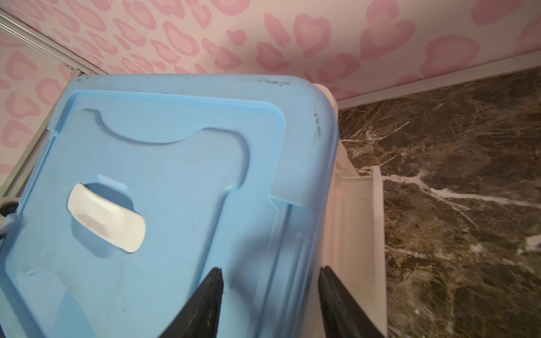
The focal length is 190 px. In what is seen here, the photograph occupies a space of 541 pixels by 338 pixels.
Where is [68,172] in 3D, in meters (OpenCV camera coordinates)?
(-0.189, 0.002, 0.179)

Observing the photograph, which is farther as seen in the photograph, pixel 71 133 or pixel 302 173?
pixel 71 133

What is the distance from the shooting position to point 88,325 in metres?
0.134

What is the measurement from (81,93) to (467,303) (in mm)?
430

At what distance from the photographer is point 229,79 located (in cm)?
13.4

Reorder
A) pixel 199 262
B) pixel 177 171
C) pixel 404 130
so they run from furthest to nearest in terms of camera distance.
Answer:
pixel 404 130
pixel 177 171
pixel 199 262

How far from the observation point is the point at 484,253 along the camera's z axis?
17.6 centimetres

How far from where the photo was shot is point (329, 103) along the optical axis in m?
0.107

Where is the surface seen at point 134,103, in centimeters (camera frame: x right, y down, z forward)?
(-12.0, -5.6, 17.0)

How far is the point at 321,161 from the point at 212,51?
1.262ft

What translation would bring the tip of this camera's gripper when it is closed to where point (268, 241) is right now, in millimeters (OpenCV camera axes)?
(1, -16, 2)

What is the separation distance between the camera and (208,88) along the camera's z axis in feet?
0.450

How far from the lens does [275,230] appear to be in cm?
9.5

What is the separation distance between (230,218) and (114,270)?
0.099 meters

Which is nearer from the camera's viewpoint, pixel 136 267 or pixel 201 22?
pixel 136 267

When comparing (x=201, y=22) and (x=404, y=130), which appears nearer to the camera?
(x=404, y=130)

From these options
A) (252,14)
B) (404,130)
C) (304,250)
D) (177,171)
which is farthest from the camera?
(252,14)

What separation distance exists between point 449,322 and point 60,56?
948 mm

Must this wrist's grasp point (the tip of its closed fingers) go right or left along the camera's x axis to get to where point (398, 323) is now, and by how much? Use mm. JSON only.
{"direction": "right", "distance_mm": 137}

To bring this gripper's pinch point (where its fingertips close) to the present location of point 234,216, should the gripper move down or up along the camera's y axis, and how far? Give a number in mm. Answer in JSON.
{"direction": "up", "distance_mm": 25}

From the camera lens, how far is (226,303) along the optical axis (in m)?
0.099

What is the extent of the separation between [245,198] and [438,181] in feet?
0.772

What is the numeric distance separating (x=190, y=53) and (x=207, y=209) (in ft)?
1.331

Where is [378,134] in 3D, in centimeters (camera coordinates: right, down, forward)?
(16.6, -5.0, 28.5)

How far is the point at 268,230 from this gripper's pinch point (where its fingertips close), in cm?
2.1

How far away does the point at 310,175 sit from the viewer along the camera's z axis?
95 mm

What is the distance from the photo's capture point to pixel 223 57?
1.261 feet
